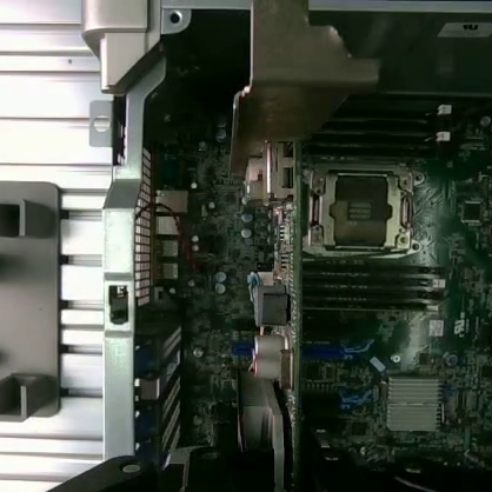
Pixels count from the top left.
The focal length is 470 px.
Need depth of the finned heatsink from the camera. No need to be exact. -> 382 millimeters
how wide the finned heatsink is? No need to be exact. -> 43 millimeters
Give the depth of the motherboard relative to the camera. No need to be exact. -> 382 millimeters
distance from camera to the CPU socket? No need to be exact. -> 375 millimeters
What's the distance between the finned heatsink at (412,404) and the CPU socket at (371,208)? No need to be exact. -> 165 millimeters
